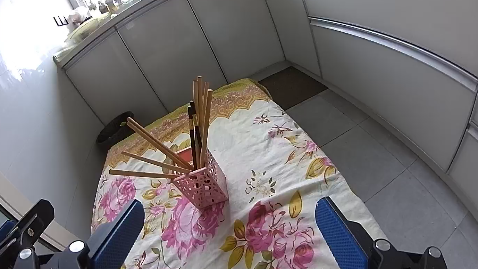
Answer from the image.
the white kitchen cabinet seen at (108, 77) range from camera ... 102.8 cm
